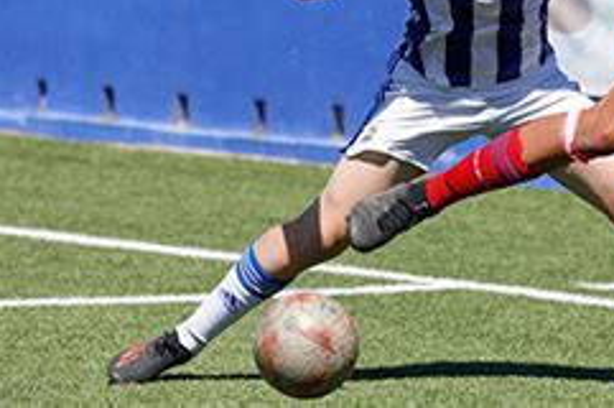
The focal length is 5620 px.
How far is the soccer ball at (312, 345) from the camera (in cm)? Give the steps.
Endpoints: (305, 291), (305, 399)
Actual span ≈ 29.0 cm
Span in the image = 399 - 291 = 108 px
Depth = focal length * actual span / span in the image = 5620 * 29.0 / 108 = 1509.1 cm
